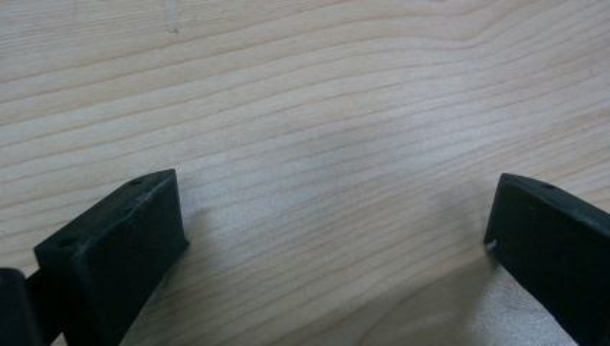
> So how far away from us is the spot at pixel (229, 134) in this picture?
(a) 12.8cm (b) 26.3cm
a
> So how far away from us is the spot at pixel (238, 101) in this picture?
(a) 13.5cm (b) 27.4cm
a
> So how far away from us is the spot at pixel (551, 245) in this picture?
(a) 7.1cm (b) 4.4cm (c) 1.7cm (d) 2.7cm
a
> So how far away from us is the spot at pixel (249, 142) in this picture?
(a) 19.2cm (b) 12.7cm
b
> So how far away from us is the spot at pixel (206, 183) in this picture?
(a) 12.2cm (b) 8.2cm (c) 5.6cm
a
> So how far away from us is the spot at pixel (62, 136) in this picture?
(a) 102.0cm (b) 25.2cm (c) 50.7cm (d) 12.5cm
d
